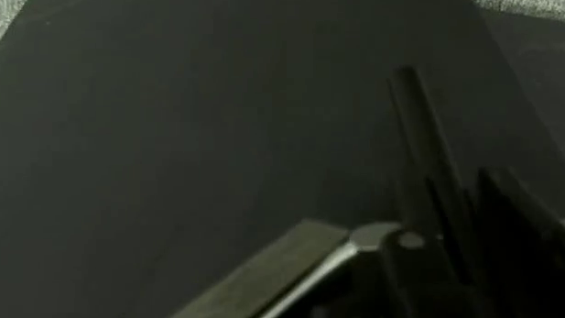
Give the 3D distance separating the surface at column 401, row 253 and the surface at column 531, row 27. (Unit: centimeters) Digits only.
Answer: 75.2
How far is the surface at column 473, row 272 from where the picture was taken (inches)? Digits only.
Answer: 4.6
